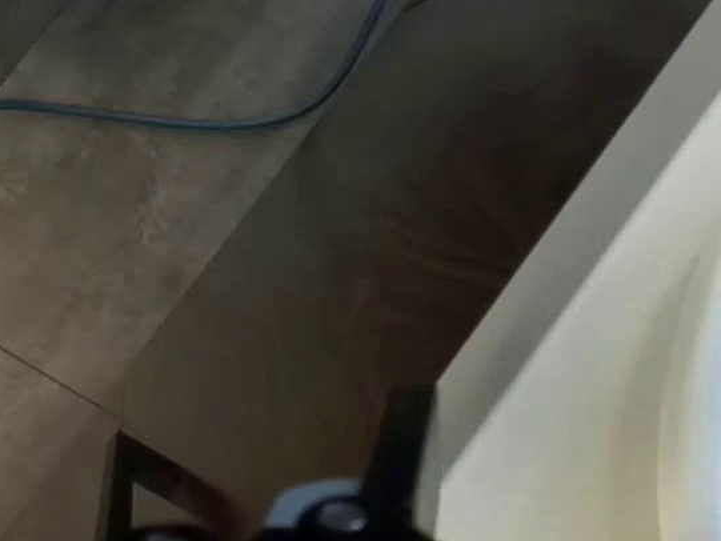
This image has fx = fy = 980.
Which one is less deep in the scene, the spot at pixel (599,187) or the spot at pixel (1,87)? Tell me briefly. The spot at pixel (599,187), I think.
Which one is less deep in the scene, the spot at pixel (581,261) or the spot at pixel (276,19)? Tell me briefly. The spot at pixel (581,261), I think.
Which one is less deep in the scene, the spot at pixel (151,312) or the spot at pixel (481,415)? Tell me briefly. The spot at pixel (481,415), I think.
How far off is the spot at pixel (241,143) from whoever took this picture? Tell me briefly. 40.6 inches from the camera.
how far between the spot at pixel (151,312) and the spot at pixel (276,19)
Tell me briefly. Somewhere around 12.7 inches.
